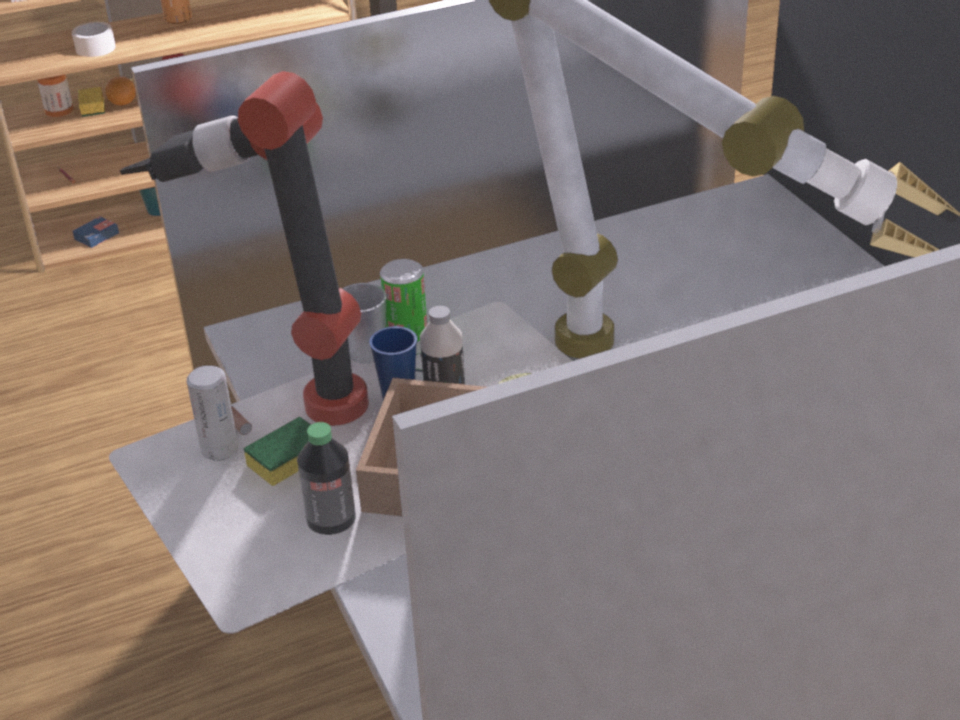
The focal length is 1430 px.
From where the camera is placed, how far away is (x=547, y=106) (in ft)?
6.477

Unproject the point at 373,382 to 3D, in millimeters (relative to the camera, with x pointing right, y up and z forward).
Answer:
(-160, -34, 2147)

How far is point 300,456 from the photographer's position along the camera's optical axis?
184.1cm

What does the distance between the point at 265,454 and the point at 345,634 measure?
702 millimetres

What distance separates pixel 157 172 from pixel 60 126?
5.471 feet

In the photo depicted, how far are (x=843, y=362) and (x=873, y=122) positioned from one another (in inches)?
38.46

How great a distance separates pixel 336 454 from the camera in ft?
6.004

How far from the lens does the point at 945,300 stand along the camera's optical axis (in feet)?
4.656

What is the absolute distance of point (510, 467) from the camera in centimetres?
129.6

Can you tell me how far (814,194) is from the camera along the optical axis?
97.62 inches

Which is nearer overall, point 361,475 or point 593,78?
point 361,475

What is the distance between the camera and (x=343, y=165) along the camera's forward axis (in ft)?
7.824

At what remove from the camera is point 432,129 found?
7.933 ft

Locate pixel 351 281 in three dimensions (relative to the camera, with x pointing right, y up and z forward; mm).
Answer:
(-227, 139, 2520)

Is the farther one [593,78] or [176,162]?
[593,78]

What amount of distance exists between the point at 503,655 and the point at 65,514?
1654 mm

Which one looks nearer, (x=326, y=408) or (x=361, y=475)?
(x=361, y=475)
